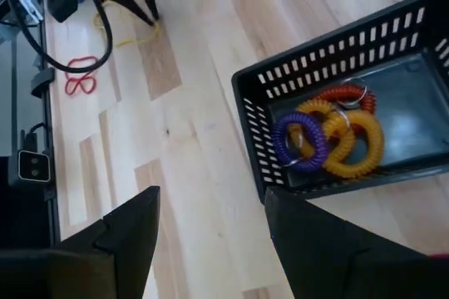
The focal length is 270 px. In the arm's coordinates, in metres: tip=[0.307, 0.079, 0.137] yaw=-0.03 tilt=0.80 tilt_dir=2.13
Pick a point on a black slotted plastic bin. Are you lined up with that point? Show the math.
Black slotted plastic bin: pixel (353, 109)
Going straight down, the gripper lands at: (283, 213)
Error right in the image ≈ 0.064 m
Error up in the image ≈ 0.081 m
Image right, in the arm's axes = (cos(yaw), sin(yaw)) = (cos(-0.03), sin(-0.03)) = (1.000, -0.030)
Image up, in the arm's axes = (-sin(yaw), cos(yaw)) = (0.030, 1.000)
Move = error right * image right + error up * image up = 0.064 * (1.000, -0.030) + 0.081 * (0.030, 1.000) = (0.066, 0.079) m
Target = tip + move = (0.307, 0.079) + (0.066, 0.079) = (0.373, 0.158) m
Length of the move = sqrt(0.066^2 + 0.079^2) = 0.103 m
Lined up (within 0.02 m)? 0.103 >= 0.02, so no
